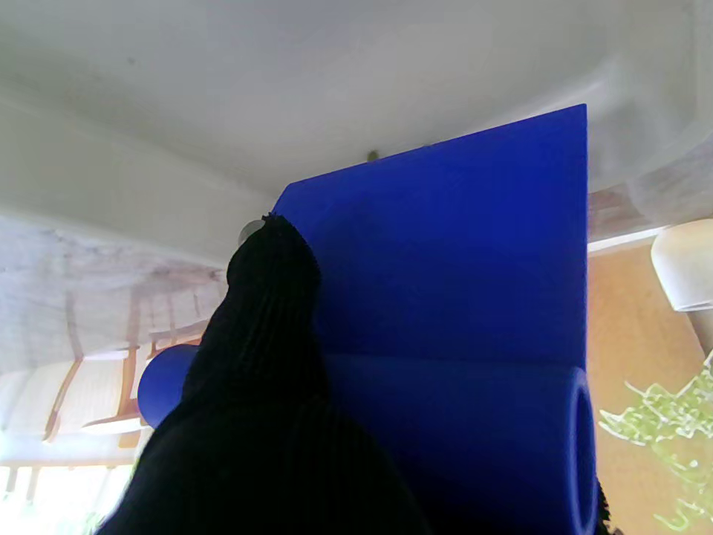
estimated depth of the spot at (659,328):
12.2 in
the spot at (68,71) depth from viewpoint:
5.8 in
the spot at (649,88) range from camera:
6.0 in
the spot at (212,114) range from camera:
6.9 in
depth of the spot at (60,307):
17.0 in
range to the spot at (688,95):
5.3 in
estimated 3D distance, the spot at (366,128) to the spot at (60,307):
16.3 in
